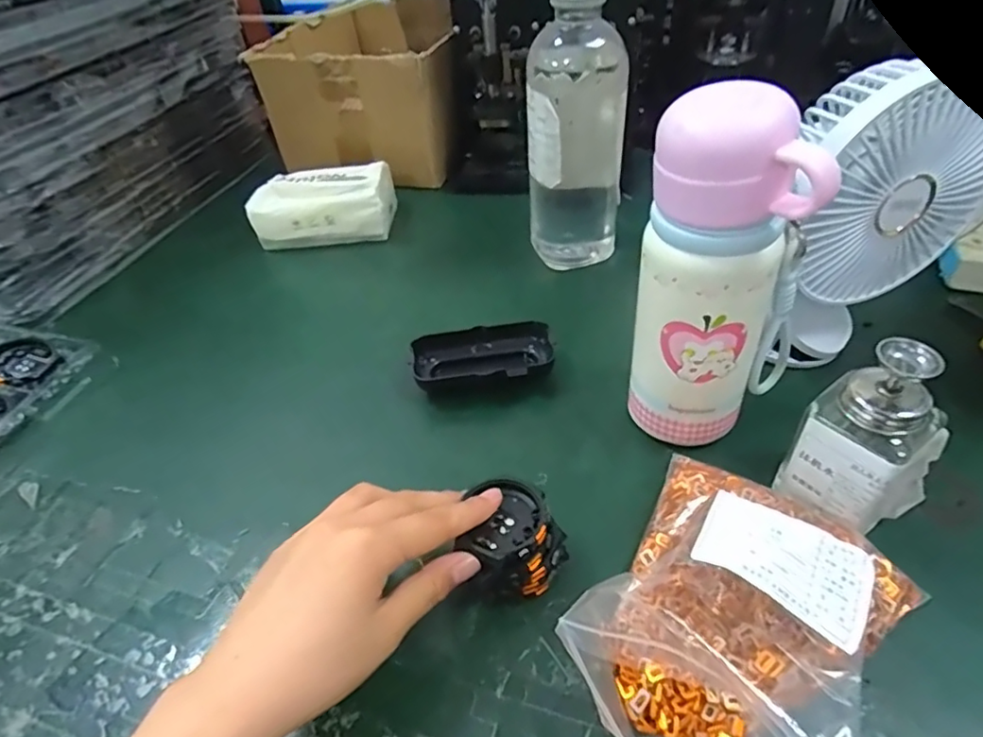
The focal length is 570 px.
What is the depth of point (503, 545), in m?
0.298
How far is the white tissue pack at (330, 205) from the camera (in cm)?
62.7
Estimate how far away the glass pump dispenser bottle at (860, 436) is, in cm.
31.1
